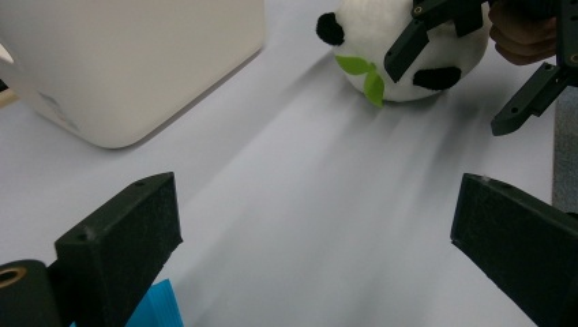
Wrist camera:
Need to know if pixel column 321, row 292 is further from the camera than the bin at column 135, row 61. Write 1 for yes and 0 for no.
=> 0
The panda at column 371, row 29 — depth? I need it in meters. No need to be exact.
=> 0.24 meters
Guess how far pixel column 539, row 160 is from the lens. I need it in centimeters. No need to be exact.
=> 24 centimeters
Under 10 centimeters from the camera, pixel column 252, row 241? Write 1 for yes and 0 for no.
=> 0
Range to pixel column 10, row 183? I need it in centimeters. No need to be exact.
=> 25 centimeters
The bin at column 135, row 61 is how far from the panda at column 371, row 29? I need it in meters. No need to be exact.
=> 0.19 meters
